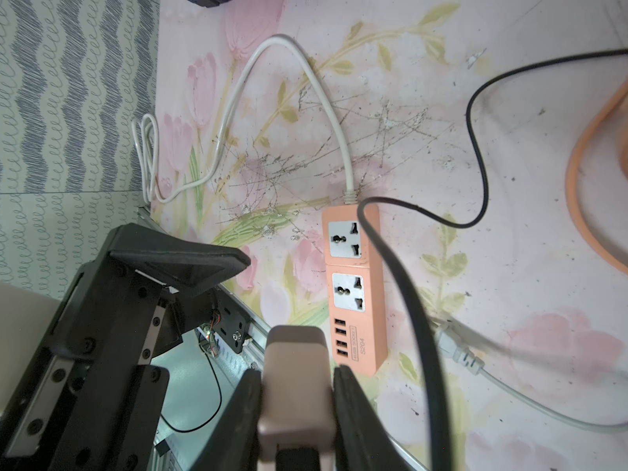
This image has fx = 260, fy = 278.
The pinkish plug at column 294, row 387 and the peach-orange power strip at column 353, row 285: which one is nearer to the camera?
pinkish plug

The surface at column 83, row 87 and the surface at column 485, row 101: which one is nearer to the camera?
surface at column 485, row 101

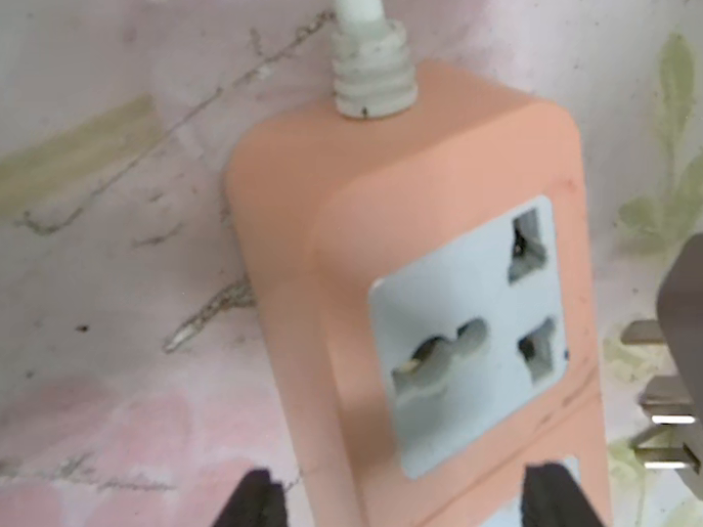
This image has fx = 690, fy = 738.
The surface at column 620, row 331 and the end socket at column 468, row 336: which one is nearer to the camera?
end socket at column 468, row 336

